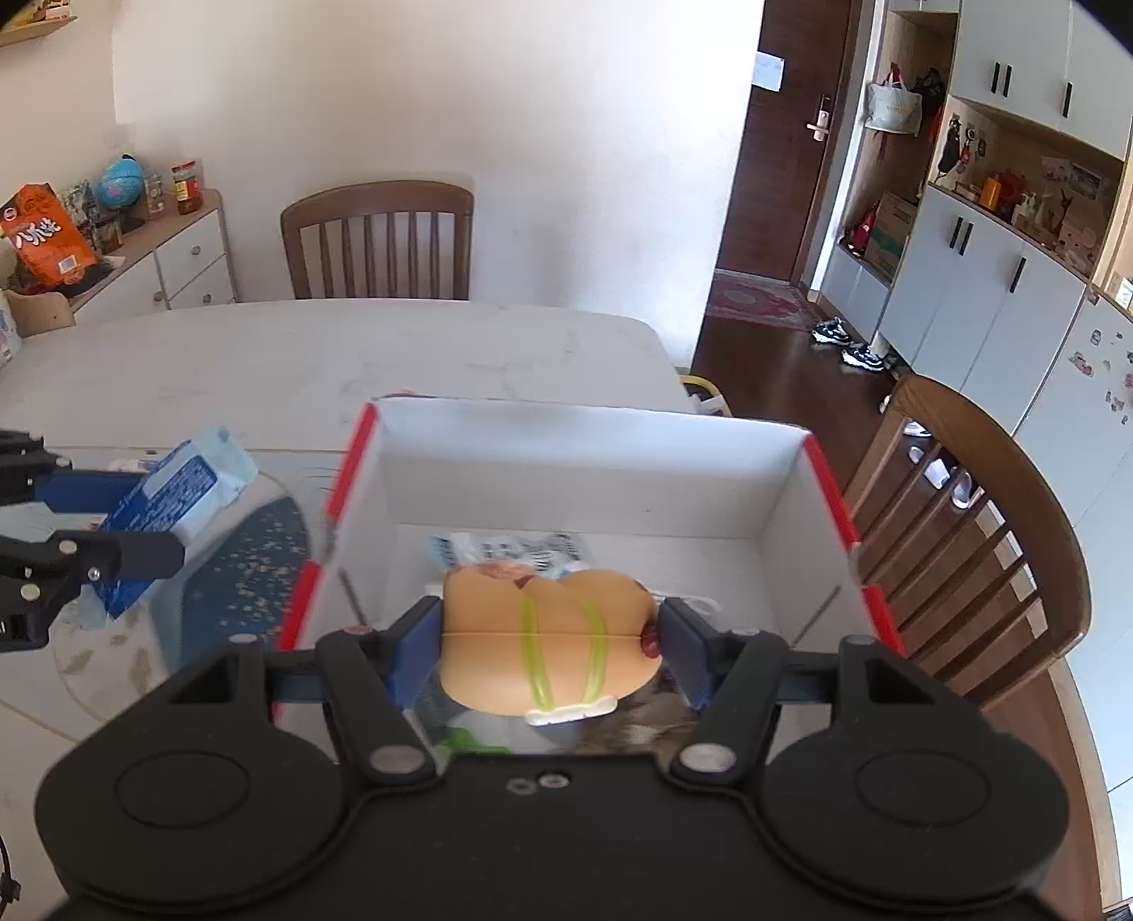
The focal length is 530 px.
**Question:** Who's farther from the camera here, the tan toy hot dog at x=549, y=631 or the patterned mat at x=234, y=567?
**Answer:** It would be the patterned mat.

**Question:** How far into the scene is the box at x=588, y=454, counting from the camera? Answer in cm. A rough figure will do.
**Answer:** Depth: 33 cm.

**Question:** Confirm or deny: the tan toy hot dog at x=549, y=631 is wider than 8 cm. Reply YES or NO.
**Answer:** NO

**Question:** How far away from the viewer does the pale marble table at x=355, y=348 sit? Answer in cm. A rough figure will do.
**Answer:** 54 cm or so.

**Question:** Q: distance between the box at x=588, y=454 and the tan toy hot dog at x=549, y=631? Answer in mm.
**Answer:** About 204 mm, straight-line.

